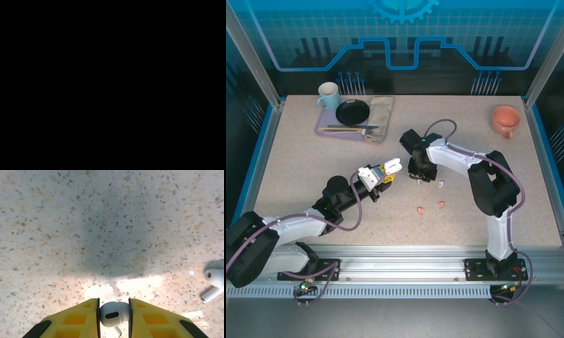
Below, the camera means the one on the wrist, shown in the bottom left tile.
Does the white earbud at column 112, row 314 fall at a range of less than 5cm from the camera?
no
Less than 4cm from the camera: is that where pixel column 198, row 201 is?
no
Pick the nearer of pixel column 37, row 282 and pixel column 142, row 182.
pixel column 142, row 182
